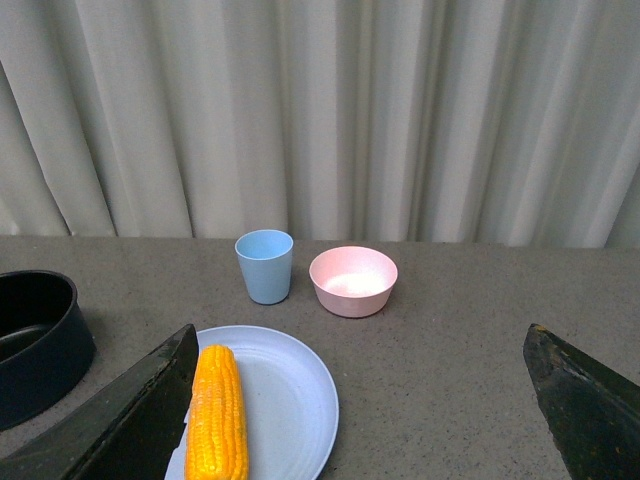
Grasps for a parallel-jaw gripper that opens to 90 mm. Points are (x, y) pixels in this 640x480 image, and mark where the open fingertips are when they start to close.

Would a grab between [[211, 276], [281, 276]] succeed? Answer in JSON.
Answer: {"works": false, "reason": "finger_hits_object"}

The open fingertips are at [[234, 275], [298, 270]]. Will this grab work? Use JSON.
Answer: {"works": true}

